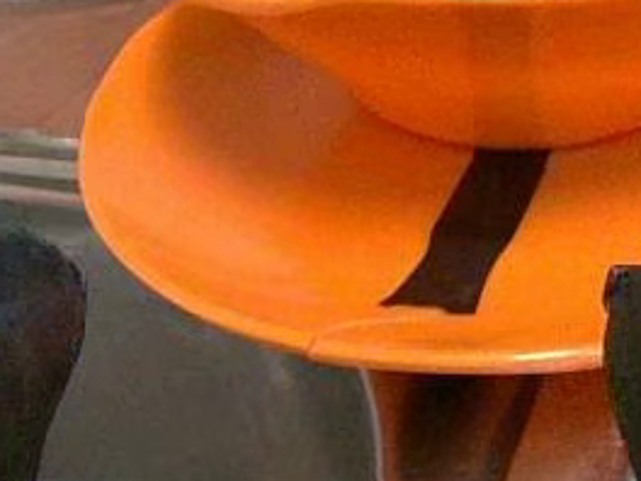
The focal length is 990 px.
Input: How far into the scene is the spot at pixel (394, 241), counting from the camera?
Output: 20.8 centimetres
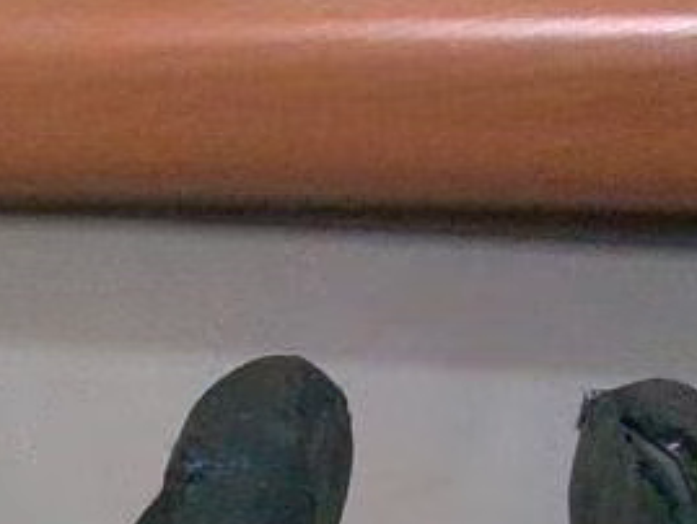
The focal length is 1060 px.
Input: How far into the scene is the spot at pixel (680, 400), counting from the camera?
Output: 8.7 centimetres
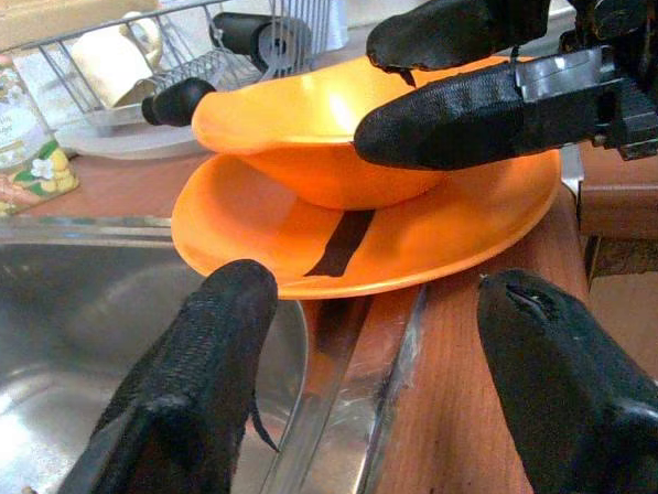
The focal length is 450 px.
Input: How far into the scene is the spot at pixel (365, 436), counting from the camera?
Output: 14.2 centimetres
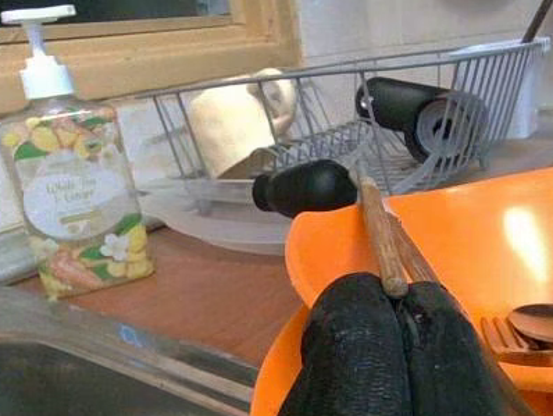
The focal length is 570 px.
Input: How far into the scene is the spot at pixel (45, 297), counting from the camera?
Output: 40.6 centimetres
